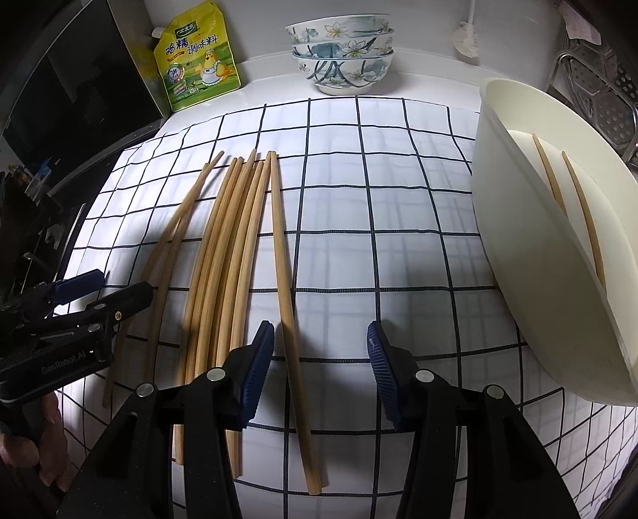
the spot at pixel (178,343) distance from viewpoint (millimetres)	133
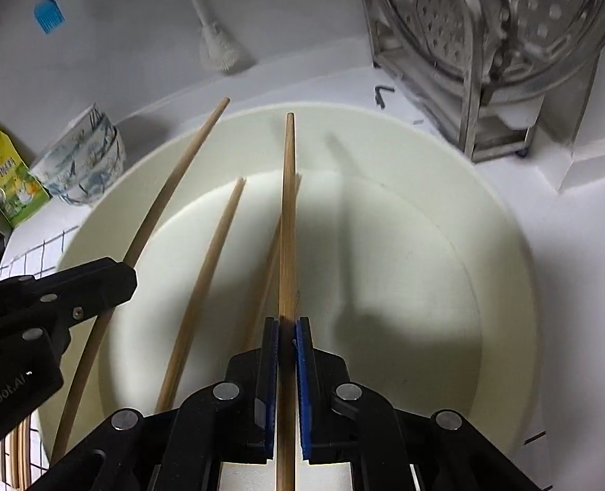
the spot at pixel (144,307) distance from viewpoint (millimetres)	216
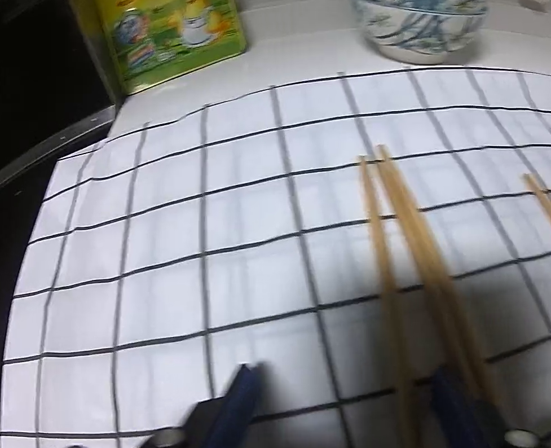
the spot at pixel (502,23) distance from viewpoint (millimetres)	312
